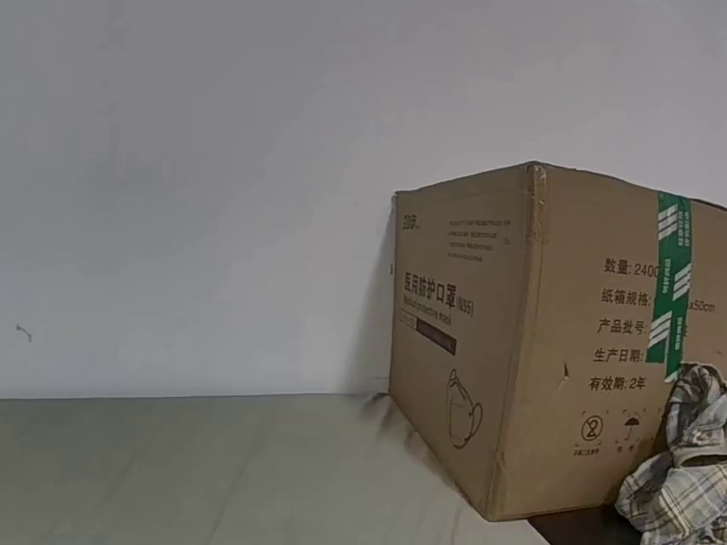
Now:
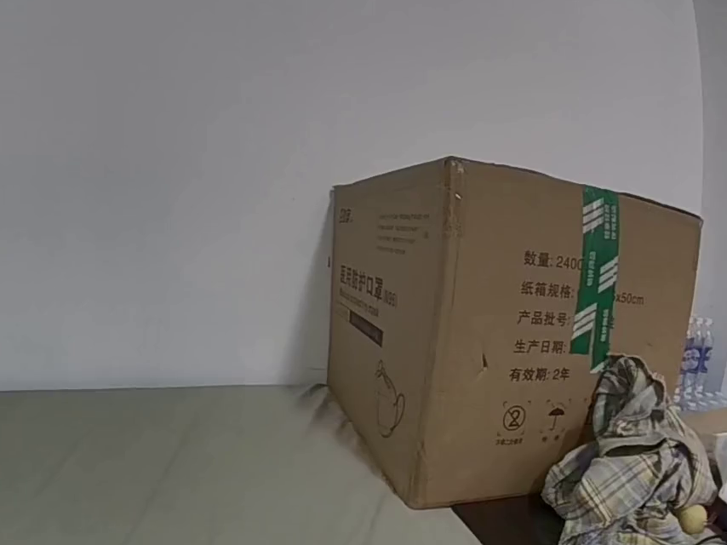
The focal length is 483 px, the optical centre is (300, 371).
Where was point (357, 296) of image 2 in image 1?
[426, 304]
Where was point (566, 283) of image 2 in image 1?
[643, 290]
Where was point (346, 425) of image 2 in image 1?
[414, 435]
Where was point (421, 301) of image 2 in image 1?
[502, 308]
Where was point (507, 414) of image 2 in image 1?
[586, 424]
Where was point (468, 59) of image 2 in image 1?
[525, 62]
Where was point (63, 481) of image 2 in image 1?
[128, 492]
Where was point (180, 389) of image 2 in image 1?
[240, 398]
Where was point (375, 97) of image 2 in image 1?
[435, 101]
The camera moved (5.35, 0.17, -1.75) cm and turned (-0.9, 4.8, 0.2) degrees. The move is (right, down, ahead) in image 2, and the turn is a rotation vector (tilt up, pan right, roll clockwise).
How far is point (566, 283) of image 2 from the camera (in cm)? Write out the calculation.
Same point in image 1: (643, 290)
Lens distortion: too large to triangulate
Estimated depth ≈ 62.3 cm
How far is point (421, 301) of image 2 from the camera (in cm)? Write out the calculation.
Same point in image 1: (502, 308)
Lens distortion: too large to triangulate
Estimated depth ≈ 66.3 cm
